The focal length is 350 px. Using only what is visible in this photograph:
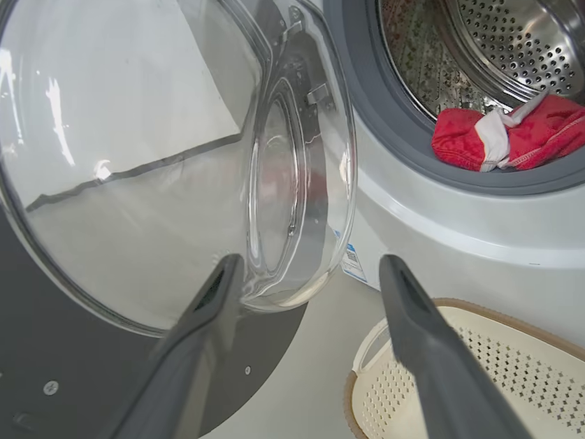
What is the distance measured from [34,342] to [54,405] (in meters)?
0.036

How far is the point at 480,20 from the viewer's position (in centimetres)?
62.9

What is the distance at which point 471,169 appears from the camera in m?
0.393

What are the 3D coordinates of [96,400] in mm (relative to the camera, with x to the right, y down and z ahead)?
(-115, 106, 194)

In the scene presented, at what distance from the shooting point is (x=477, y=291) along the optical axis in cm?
45.7

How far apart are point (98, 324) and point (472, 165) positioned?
39.0cm

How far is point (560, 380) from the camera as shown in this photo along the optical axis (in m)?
0.395

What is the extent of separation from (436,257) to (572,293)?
0.164 metres

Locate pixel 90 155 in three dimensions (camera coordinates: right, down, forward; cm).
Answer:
(-10.9, -3.4, 18.7)

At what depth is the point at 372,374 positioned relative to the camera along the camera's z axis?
1.501ft

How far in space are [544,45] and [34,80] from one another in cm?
71.8

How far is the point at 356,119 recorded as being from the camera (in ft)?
1.517

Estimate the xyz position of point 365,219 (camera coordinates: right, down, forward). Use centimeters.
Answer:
(11.7, 0.0, 55.7)

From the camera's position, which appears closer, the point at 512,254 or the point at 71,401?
the point at 71,401

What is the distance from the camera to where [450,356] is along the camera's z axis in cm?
6.8

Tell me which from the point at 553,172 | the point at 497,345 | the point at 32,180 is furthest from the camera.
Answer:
the point at 497,345

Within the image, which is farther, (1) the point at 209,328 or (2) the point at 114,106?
(2) the point at 114,106

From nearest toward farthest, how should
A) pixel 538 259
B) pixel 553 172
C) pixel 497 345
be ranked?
pixel 553 172 < pixel 538 259 < pixel 497 345

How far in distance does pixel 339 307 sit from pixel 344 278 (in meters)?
0.082

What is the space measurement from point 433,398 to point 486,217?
15.15 inches

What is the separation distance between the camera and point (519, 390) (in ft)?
1.486

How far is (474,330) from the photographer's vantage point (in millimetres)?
468

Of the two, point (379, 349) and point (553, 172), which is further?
point (379, 349)
